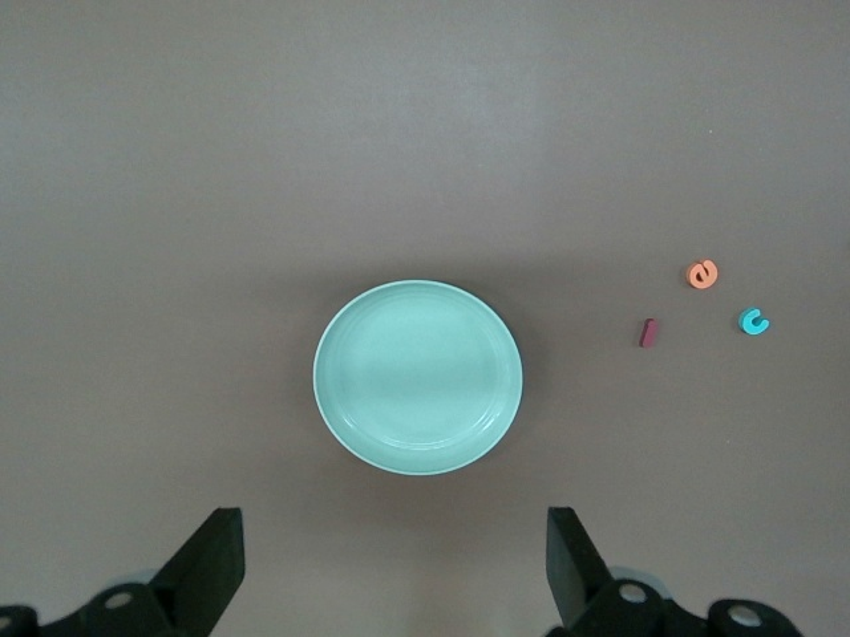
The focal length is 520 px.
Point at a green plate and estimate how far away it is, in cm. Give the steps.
Location: (417, 368)
Opposite edges: (314, 377), (521, 377)
Apparent span = 521 - 314 = 207 px
True span: about 19.6 cm
Depth = focal length * true span / apparent span = 520 * 19.6 / 207 = 49.2 cm
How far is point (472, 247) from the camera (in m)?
0.475
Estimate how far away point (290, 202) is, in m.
0.467
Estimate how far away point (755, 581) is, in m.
0.567
